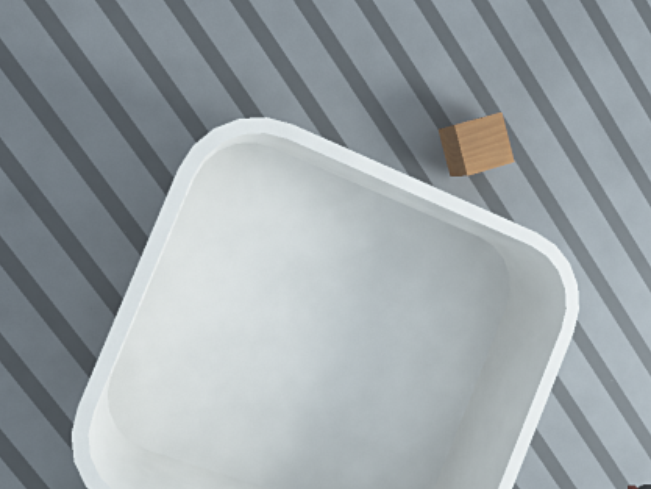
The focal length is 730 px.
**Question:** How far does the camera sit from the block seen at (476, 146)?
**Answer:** 44.7cm

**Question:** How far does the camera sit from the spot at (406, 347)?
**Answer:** 47.9cm

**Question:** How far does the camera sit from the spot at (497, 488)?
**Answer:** 41.5cm

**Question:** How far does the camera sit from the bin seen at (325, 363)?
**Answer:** 47.1cm

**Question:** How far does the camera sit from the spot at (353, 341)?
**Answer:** 47.3cm

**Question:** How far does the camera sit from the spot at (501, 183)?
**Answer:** 48.5cm

